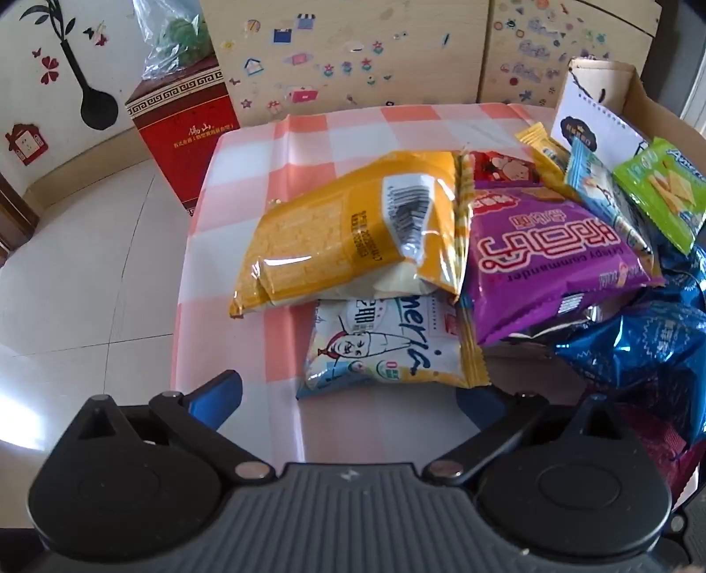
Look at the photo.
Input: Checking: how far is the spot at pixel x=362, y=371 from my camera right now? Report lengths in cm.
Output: 13.1 cm.
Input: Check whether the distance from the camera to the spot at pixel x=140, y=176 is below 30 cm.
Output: No.
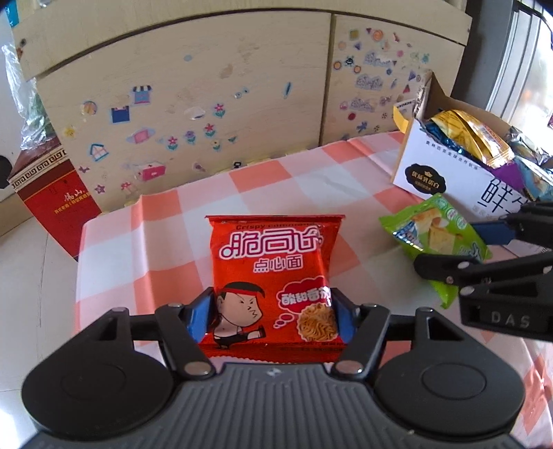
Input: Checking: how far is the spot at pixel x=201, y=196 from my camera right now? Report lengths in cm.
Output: 23.4 cm.
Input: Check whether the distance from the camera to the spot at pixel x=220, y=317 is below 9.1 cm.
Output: No.
